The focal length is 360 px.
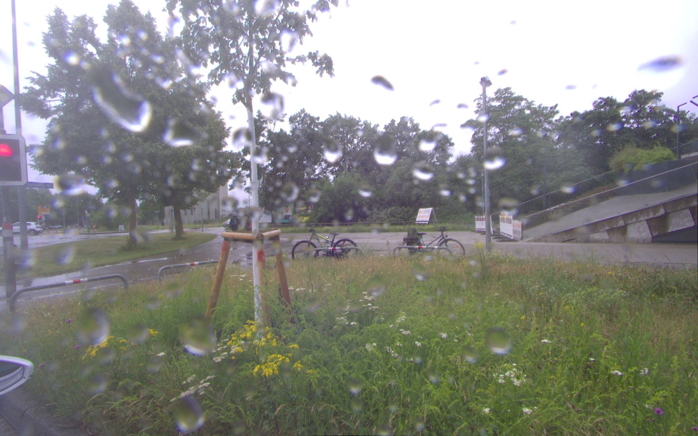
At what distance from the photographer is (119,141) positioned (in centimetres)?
1469

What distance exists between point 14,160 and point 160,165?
899 cm

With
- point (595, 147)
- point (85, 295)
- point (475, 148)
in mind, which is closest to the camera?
point (85, 295)

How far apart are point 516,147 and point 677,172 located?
2890 centimetres

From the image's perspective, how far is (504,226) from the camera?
18090mm

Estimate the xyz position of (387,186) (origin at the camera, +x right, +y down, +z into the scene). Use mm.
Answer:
(4998, -4820, 46663)

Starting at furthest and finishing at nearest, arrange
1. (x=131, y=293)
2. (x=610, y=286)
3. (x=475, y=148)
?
(x=475, y=148) → (x=131, y=293) → (x=610, y=286)

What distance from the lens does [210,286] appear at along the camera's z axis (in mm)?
6129

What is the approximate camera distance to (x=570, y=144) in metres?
36.0

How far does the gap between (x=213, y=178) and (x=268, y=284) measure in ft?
85.8

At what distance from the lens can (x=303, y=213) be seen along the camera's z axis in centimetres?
4264

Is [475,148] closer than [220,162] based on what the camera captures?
No

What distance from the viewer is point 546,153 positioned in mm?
38134

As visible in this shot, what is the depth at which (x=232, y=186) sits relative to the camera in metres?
48.1

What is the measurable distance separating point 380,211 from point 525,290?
38.4 m

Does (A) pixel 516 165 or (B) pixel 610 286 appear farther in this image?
(A) pixel 516 165

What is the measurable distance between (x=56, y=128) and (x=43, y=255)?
16.4ft

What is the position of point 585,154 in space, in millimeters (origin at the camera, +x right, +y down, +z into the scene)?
(23319, -6683, 35186)

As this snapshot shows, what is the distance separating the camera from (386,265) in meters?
7.25

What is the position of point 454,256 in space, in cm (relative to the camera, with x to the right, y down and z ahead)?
(263, 76, 891)

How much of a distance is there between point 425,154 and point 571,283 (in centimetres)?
4222

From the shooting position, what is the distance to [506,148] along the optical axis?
40.7 metres

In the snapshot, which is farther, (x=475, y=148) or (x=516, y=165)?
(x=475, y=148)
